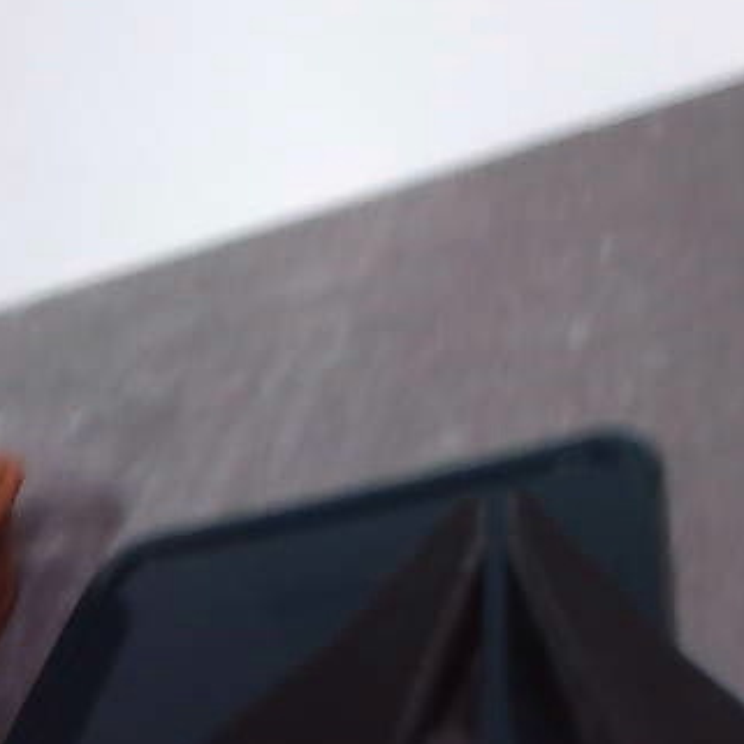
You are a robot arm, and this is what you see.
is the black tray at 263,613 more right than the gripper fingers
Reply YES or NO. NO.
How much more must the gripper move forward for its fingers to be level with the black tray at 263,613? About 246 millimeters.
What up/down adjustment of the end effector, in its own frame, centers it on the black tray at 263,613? Down: 214 millimeters.
